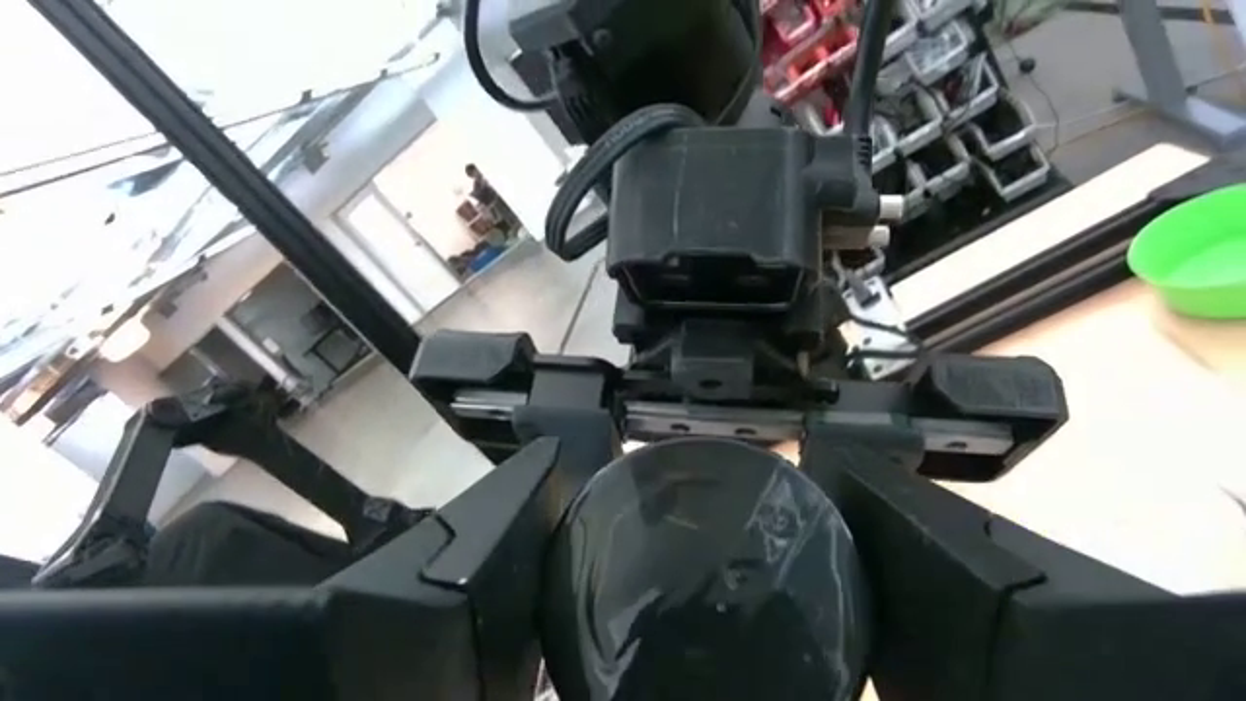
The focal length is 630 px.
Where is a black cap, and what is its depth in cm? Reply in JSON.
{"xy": [701, 567], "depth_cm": 7.7}
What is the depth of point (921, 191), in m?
2.073
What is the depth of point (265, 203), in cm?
61.0
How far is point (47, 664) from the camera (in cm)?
3.6
